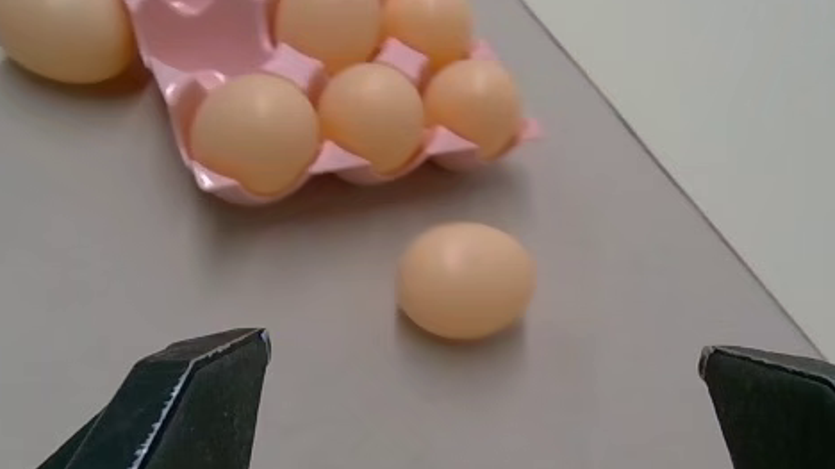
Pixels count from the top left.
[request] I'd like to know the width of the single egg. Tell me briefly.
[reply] Close to 0.046 meters.
